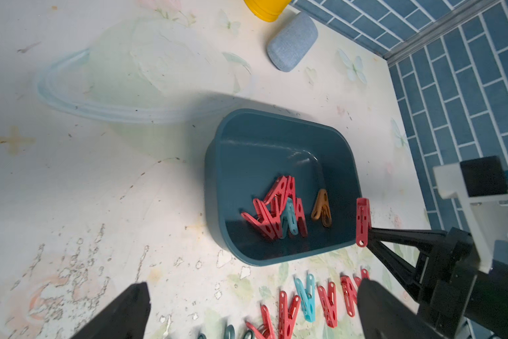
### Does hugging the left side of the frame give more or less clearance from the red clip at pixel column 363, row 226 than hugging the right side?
more

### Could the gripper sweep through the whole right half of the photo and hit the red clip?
yes

